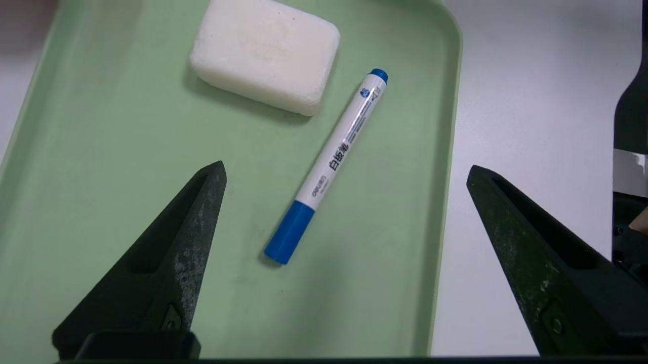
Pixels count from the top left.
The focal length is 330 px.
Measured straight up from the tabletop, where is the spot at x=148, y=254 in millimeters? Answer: 130
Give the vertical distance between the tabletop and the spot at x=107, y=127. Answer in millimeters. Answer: 0
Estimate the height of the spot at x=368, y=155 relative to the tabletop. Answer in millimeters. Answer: 0
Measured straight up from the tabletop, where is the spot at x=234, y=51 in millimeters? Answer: 29
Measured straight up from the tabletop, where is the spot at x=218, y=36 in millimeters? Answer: 29
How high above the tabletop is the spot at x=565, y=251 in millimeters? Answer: 140
